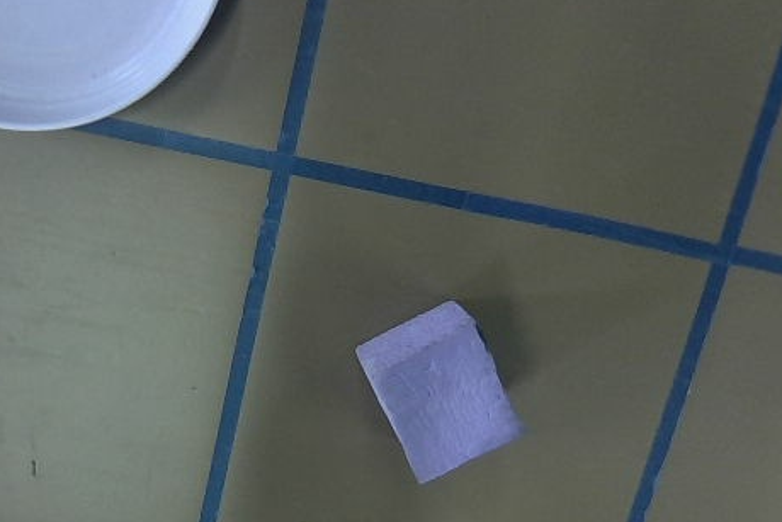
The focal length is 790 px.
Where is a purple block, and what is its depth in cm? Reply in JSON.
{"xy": [429, 369], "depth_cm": 37.2}
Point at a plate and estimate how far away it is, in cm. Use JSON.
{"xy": [17, 26], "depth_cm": 39.4}
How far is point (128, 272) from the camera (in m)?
0.422
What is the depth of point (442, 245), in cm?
41.8
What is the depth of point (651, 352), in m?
0.429
